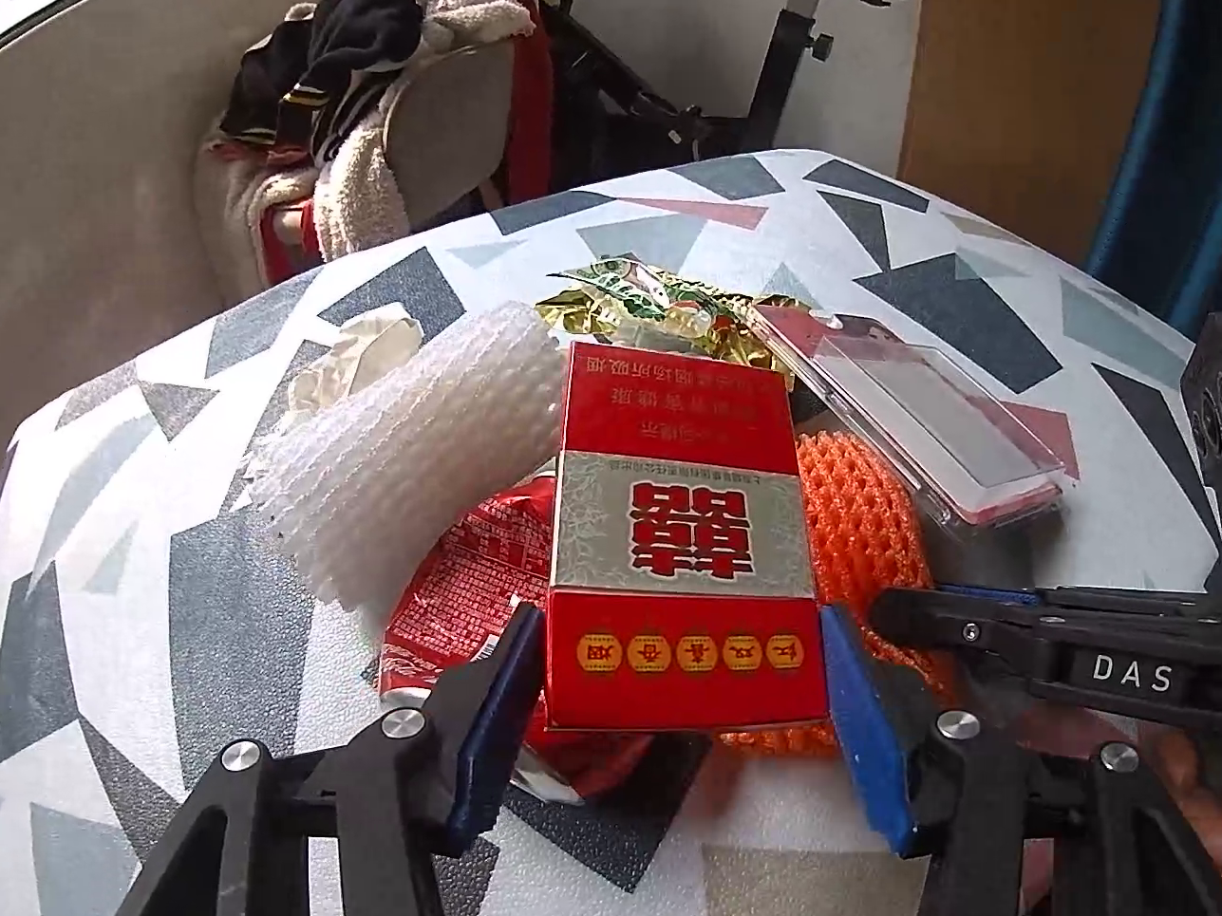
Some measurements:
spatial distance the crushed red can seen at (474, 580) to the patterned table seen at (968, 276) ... 0.397 m
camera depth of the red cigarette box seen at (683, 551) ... 0.115 m
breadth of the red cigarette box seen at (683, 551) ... 0.053 m
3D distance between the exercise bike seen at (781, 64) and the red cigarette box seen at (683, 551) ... 1.056 m
